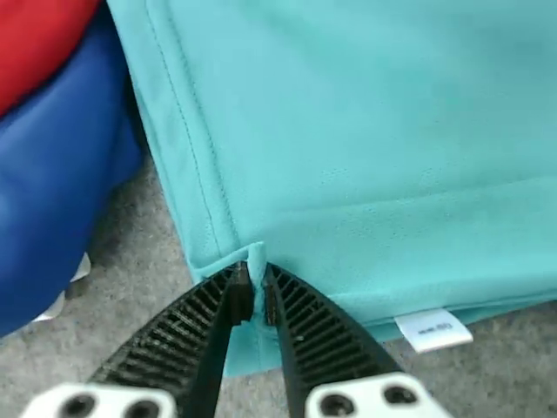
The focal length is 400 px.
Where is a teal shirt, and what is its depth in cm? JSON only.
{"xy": [362, 145], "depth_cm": 13.2}
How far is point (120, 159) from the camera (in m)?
0.140
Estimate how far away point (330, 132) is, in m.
0.133
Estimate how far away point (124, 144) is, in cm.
14.0
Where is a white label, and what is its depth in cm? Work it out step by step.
Pixel: (432, 330)
Edge pixels: (430, 310), (438, 349)
Size in pixels = √((438 - 430)² + (349 - 310)²) = 40 px
Real size ≈ 1.1 cm
Depth = focal length · real size / size in pixels = 400 · 1.1 / 40 = 11.0 cm
